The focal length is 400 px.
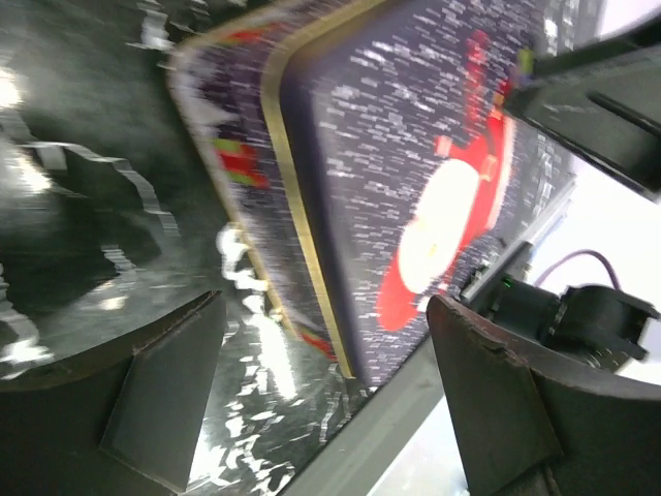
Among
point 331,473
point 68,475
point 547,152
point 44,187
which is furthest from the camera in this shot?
point 547,152

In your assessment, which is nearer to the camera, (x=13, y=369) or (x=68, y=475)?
(x=68, y=475)

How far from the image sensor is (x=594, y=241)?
27.48 inches

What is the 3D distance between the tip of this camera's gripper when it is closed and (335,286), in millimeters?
9

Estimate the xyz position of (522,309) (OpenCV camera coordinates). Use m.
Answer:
(0.213, 0.065, 0.448)

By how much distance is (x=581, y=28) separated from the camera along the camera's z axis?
0.453 meters

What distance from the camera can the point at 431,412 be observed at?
459mm

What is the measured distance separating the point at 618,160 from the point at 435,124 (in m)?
0.093

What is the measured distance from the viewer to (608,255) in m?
0.696

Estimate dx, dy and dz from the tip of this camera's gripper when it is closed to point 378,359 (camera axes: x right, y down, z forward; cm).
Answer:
(2.4, 3.2, 4.4)

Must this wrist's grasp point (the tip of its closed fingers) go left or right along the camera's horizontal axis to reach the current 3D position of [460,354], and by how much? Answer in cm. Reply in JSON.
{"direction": "right", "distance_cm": 3.9}

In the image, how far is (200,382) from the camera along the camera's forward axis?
0.124 meters

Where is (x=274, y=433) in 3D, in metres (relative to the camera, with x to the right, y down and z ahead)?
(-0.037, 0.116, 0.256)

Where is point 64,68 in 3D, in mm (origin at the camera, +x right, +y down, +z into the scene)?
(-81, -56, 121)

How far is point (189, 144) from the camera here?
15.7 cm

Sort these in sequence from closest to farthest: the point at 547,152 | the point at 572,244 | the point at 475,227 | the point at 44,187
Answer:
the point at 44,187 → the point at 475,227 → the point at 547,152 → the point at 572,244

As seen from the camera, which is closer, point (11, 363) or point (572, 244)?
point (11, 363)

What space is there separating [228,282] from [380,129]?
0.103 metres

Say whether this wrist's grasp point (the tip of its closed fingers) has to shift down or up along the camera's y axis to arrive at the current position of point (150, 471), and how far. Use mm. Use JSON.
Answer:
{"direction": "down", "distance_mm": 30}

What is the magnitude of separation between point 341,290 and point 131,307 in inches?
3.30

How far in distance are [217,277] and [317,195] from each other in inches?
3.14

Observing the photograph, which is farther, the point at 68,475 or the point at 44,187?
the point at 44,187

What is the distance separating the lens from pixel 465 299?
441 millimetres

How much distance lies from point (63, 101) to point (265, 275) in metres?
0.110

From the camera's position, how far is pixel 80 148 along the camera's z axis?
13.0 centimetres

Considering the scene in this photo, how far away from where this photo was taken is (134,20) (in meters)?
0.131

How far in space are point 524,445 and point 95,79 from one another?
0.510ft
